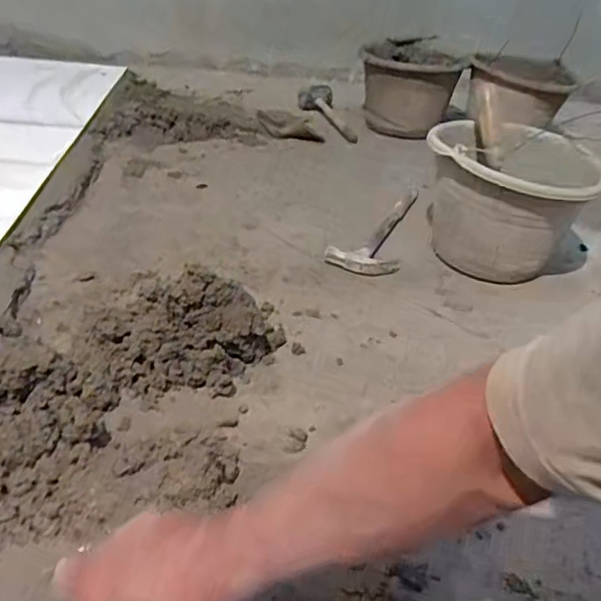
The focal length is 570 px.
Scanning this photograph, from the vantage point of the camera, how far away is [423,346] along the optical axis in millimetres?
821

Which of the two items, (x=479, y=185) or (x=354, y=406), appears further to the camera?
(x=479, y=185)

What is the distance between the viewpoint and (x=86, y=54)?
1.935m

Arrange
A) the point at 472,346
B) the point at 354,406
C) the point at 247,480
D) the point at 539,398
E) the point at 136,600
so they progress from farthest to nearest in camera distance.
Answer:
1. the point at 472,346
2. the point at 354,406
3. the point at 247,480
4. the point at 136,600
5. the point at 539,398

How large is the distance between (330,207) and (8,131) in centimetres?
68.8

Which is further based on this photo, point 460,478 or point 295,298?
point 295,298

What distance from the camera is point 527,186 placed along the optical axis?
32.10 inches

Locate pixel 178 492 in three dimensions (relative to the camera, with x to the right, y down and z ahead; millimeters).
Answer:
(-113, 179, 535)

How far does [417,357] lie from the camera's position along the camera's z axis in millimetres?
803

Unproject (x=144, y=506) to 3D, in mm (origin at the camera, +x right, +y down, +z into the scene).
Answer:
(-142, 189, 527)

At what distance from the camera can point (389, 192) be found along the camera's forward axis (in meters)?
1.211

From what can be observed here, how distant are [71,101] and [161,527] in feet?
4.181

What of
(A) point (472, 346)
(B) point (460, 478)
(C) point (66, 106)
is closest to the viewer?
(B) point (460, 478)

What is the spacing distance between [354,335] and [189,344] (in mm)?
242

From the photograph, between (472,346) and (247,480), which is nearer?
(247,480)

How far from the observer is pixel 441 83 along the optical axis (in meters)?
1.438

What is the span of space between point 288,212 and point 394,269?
295 millimetres

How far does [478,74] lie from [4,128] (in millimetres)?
1105

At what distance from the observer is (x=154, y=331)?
2.316 ft

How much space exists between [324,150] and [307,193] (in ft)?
0.812

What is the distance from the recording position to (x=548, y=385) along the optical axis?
26.4 cm

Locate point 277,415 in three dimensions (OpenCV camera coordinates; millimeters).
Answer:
(-27, 136, 677)

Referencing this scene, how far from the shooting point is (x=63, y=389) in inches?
25.28
